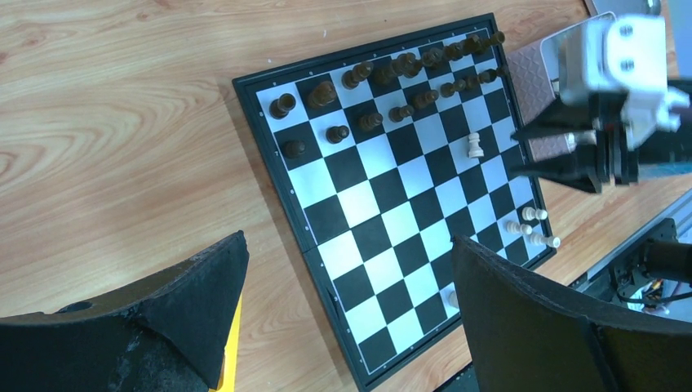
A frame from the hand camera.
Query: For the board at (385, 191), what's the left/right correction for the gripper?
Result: Right 3.4 cm.
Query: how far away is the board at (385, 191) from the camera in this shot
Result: Approximately 35.1 cm.
